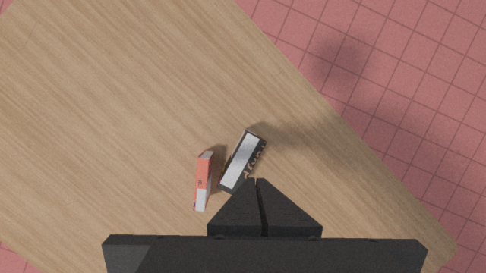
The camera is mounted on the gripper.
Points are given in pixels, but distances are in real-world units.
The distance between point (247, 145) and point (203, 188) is 6.2 centimetres.
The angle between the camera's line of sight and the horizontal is 84°.
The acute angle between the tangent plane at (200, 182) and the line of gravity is 90°.
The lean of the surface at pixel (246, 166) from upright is 90°.
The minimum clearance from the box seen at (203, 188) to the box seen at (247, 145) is 1.0 centimetres.
